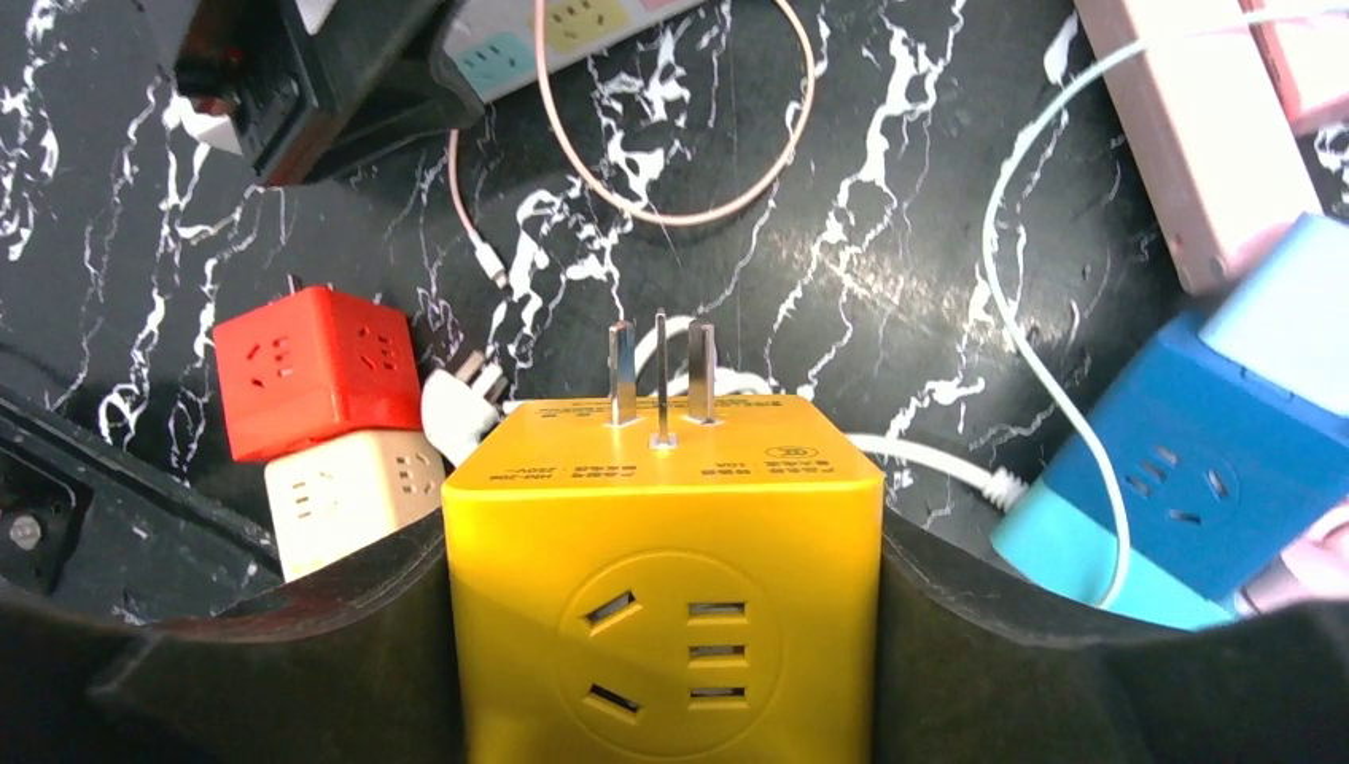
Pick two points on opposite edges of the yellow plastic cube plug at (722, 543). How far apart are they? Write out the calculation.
Physical size ≈ 5.7 cm
Edge pixels: (446, 543), (882, 543)
Size in pixels = 882 - 446 = 436 px
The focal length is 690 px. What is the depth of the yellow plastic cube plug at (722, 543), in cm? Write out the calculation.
Depth = focal length · physical size / size in pixels = 690 · 5.7 / 436 = 9.0 cm
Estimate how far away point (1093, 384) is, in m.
0.270
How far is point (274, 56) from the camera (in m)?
0.179
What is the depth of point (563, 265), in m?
0.318
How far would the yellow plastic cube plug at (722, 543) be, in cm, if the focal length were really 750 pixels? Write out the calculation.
Depth = focal length · physical size / size in pixels = 750 · 5.7 / 436 = 9.8 cm
